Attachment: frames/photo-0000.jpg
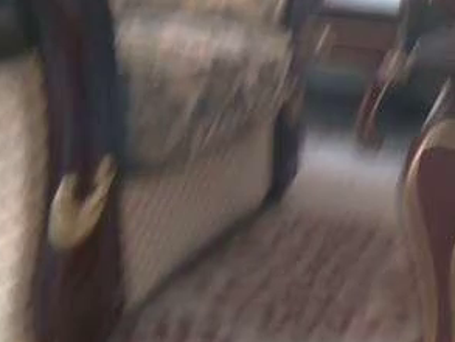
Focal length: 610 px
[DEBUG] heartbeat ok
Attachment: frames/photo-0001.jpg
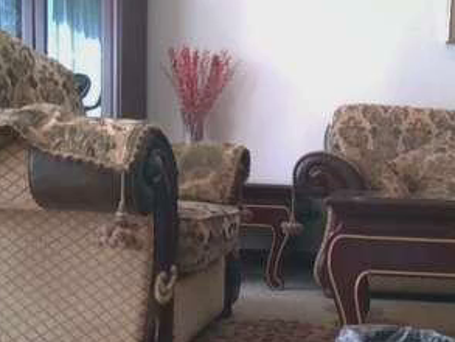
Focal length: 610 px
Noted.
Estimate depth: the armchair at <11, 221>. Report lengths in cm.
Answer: 155.1 cm
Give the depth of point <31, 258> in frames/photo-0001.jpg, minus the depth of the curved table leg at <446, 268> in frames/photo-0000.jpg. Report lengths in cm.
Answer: 77.1 cm
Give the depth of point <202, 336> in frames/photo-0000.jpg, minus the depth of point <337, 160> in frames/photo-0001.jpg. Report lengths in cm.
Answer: -174.9 cm
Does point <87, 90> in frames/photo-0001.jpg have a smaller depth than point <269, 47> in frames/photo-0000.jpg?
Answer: no
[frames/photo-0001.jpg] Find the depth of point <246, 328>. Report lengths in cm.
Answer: 217.4 cm
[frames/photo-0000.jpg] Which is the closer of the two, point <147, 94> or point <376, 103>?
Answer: point <147, 94>
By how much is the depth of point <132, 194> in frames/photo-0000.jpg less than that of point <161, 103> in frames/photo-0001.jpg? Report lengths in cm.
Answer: 293.7 cm
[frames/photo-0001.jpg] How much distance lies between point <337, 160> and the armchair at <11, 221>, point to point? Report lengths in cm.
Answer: 159.7 cm
